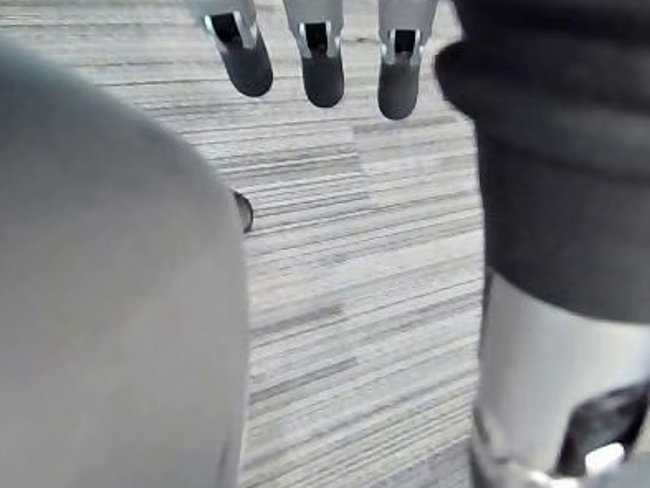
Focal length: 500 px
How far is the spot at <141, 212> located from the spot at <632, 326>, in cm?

They're about 9.3 centimetres apart.

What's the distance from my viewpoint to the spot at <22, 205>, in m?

The camera is 0.098 metres from the spot at <22, 205>.

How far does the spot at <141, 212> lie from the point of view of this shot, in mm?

Depth: 110 millimetres.

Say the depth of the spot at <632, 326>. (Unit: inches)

Depth: 2.3 inches.

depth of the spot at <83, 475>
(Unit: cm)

About 10.5 centimetres.

